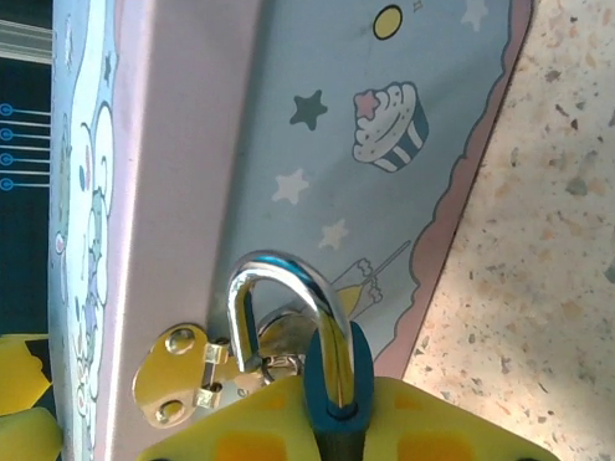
the surface at (x=293, y=147) depth value: 8.0 centimetres
further back: the surface at (x=442, y=252) or the surface at (x=551, y=42): the surface at (x=442, y=252)
lens-to-surface at (x=514, y=237) distance: 10.1 centimetres
depth of the surface at (x=154, y=438): 9.4 centimetres
camera range to the surface at (x=201, y=97): 6.9 centimetres
the surface at (x=154, y=438) → the surface at (x=293, y=147) length: 6.1 centimetres
the surface at (x=77, y=63) distance from lens: 11.0 centimetres
